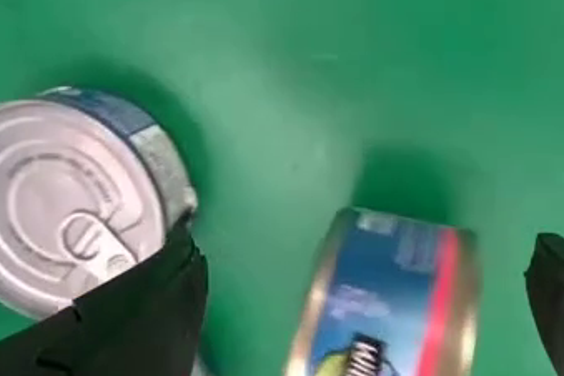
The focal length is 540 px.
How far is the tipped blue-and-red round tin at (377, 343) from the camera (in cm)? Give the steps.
Real span ≈ 4.5 cm
Edges: (299, 326), (471, 365)
Span in the image = √((471 - 299)² + (365 - 326)²) = 176 px
Depth = focal length × real span / span in the image = 540 × 4.5 / 176 = 13.8 cm
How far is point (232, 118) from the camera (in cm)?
20.1
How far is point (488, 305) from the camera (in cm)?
21.7
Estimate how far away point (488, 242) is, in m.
0.21
